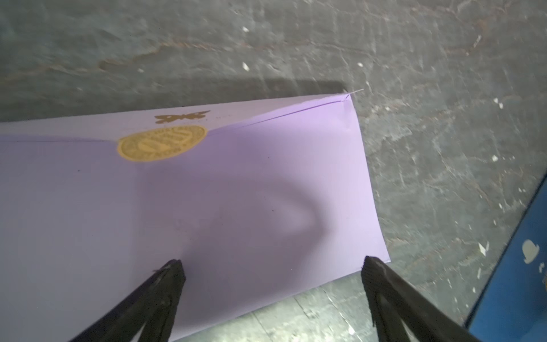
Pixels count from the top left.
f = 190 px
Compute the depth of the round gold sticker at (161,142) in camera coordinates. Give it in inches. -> 4.0 in
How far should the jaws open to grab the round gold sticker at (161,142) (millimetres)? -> 15 mm
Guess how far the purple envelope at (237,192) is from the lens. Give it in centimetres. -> 10.6 cm
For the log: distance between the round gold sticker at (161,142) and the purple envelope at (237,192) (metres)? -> 0.046 m
